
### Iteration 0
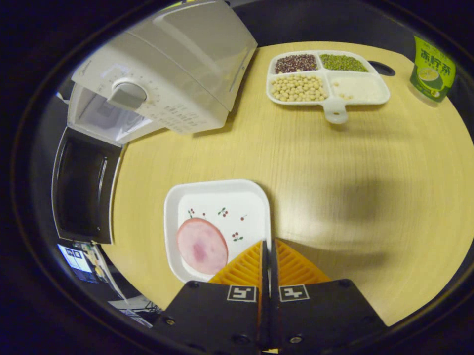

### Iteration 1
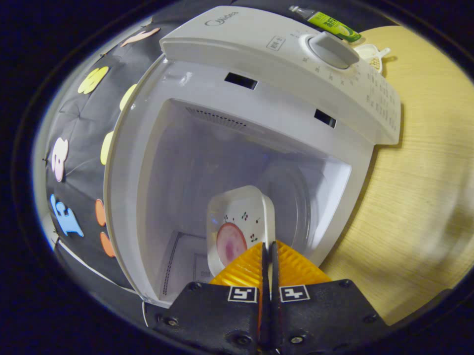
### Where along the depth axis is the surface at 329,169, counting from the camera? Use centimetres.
roughly 16.2 cm

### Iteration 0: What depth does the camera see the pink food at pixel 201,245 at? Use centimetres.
roughly 17.2 cm

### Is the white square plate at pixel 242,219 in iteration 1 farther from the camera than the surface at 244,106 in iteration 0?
no

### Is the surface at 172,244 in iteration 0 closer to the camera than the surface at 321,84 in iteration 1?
no

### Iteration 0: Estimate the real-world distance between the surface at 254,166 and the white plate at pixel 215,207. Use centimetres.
roughly 7.1 cm

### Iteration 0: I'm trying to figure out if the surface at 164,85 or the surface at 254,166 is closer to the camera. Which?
the surface at 164,85

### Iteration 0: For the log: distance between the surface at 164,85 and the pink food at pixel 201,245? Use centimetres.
roughly 19.8 cm

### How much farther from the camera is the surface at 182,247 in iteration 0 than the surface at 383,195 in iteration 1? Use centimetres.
7.7 cm

